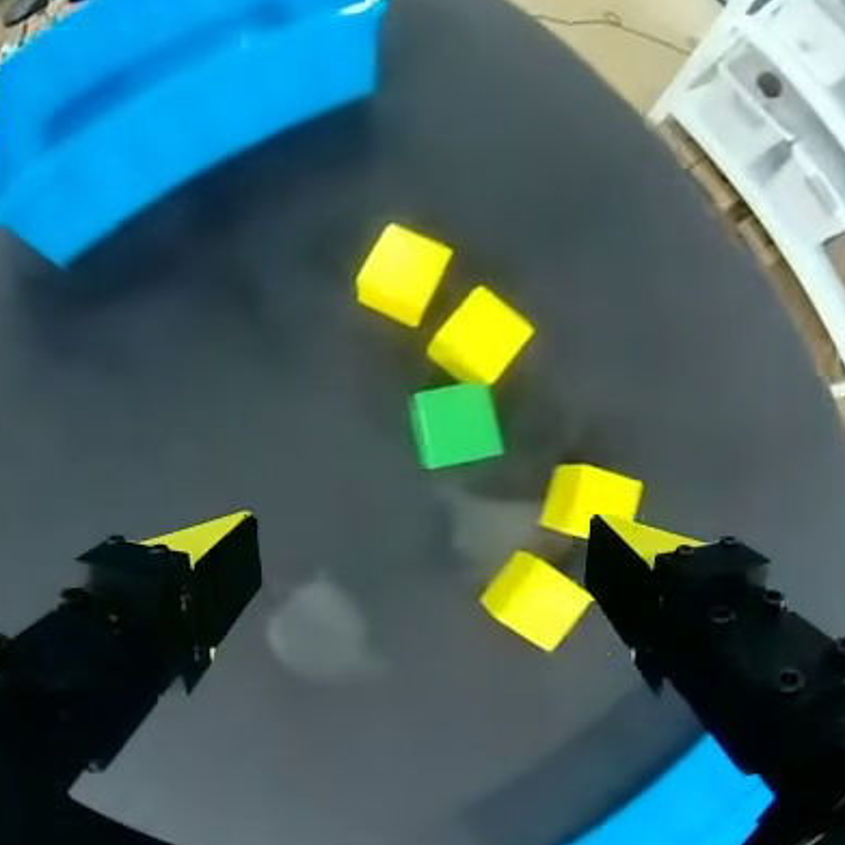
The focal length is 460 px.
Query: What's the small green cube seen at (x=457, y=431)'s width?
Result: 0.032 metres
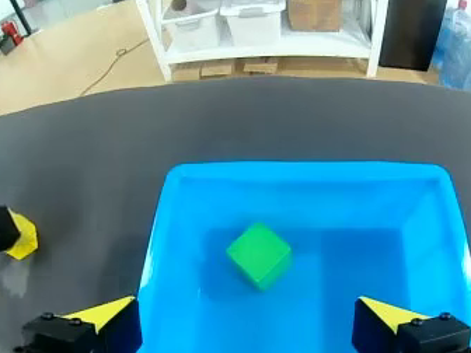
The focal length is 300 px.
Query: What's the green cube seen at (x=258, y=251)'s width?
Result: 0.035 metres
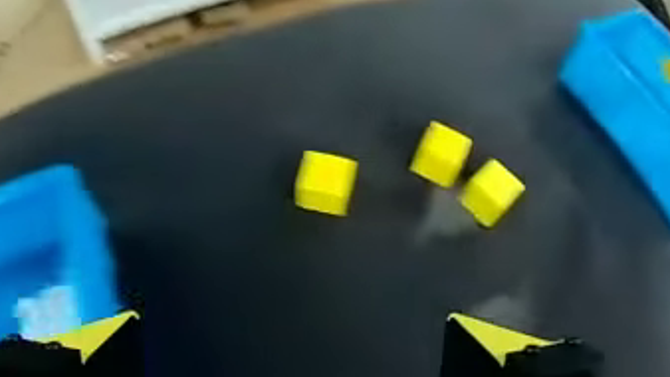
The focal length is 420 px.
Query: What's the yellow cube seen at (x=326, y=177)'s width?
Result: 0.037 metres
